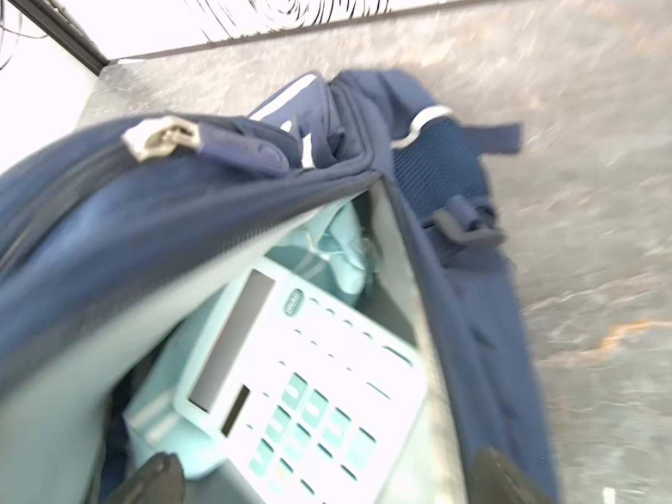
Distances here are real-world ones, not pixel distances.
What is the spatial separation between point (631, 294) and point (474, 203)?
11.9 cm

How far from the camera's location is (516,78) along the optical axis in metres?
0.340

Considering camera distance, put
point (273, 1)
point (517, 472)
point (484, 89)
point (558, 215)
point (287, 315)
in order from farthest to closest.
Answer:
point (273, 1) > point (484, 89) > point (558, 215) > point (287, 315) > point (517, 472)

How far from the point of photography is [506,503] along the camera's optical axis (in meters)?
0.076

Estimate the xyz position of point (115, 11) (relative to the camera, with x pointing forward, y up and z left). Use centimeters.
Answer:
(60.0, 37.3, 36.5)

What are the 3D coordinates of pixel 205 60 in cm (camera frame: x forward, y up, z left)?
(54.3, 26.7, 19.5)

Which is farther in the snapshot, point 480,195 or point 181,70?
point 181,70

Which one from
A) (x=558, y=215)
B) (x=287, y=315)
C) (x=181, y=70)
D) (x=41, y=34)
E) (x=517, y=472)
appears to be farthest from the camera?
(x=41, y=34)

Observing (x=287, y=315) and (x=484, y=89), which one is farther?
(x=484, y=89)

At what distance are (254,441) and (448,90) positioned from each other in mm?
334

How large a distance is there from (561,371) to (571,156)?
159 millimetres

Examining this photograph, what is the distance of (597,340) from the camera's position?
249mm

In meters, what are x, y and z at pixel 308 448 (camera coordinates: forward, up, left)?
(0.206, -0.105, 0.016)

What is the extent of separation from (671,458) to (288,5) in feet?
1.878

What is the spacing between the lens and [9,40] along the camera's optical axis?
588mm

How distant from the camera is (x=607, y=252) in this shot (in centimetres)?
26.5

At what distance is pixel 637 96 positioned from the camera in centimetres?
29.5

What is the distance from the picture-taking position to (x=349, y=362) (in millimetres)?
210

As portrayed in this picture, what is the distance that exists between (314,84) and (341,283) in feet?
0.461

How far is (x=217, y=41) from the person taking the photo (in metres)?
0.582

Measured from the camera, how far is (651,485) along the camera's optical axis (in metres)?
0.215

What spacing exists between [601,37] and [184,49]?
573 mm
